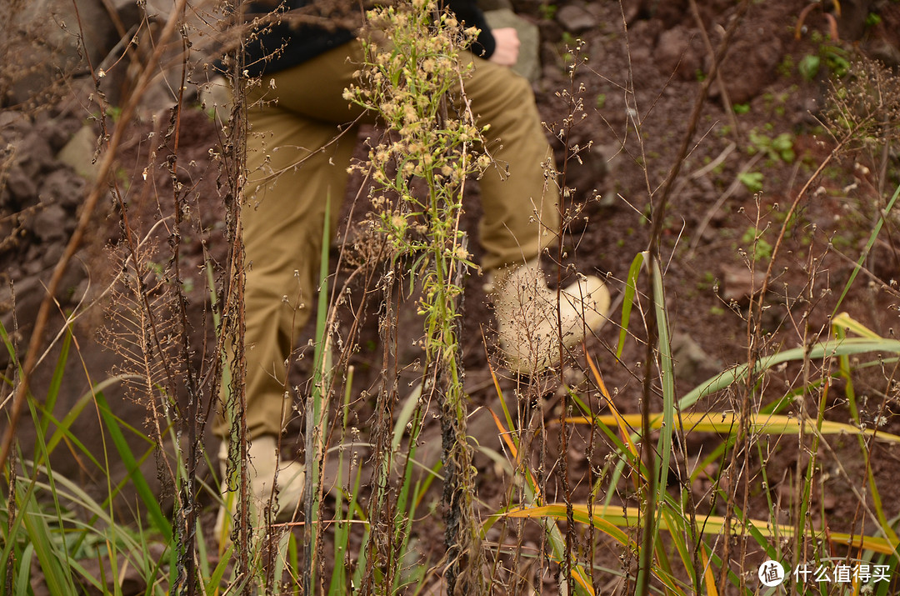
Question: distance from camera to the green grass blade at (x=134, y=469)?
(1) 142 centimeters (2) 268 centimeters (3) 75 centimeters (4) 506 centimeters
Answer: 1

